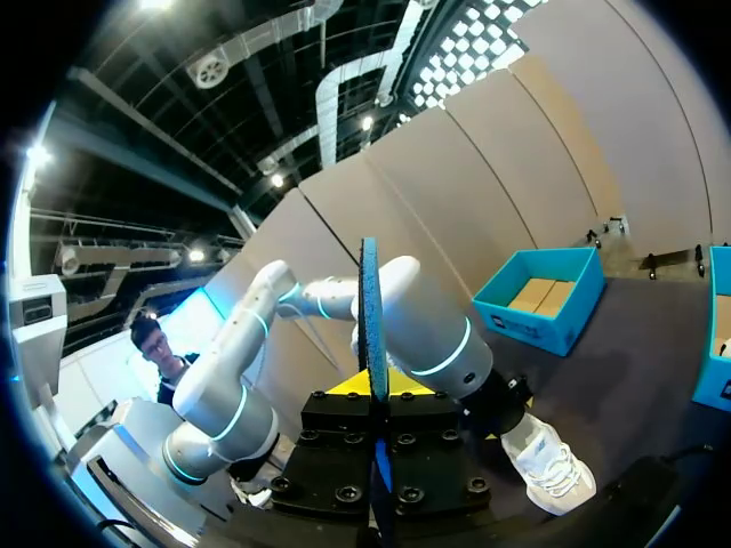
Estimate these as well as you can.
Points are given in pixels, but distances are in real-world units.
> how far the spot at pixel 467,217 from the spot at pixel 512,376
1.60 m
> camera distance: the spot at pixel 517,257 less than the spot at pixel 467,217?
Yes
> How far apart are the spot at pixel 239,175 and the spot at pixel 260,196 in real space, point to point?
0.97 m
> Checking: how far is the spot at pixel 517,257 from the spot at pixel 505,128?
1.51 m
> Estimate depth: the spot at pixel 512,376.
0.56 m
